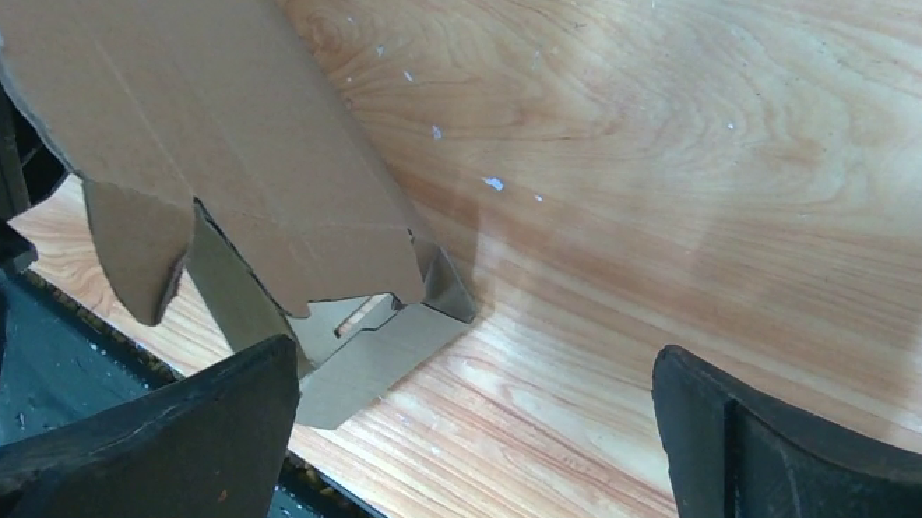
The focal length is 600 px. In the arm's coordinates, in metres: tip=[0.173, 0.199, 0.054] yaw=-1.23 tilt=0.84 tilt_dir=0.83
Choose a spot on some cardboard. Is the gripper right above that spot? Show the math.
Cardboard: pixel (165, 80)
Going straight down, the gripper lands at: (543, 317)
Error right in the picture ≈ -0.068 m
Error up in the picture ≈ 0.066 m
Picture right, in the arm's axes = (cos(yaw), sin(yaw)) = (cos(-1.23), sin(-1.23)) = (0.334, -0.942)
Picture up, in the arm's axes = (-sin(yaw), cos(yaw)) = (0.942, 0.334)
Move = error right × picture right + error up × picture up = -0.068 × (0.334, -0.942) + 0.066 × (0.942, 0.334) = (0.039, 0.086) m
Goal = tip + move = (0.173, 0.199) + (0.039, 0.086) = (0.212, 0.285) m
Distance to move = √(0.039² + 0.086²) = 0.094 m
Lined up (within 0.02 m)? 0.094 ≥ 0.02, so no
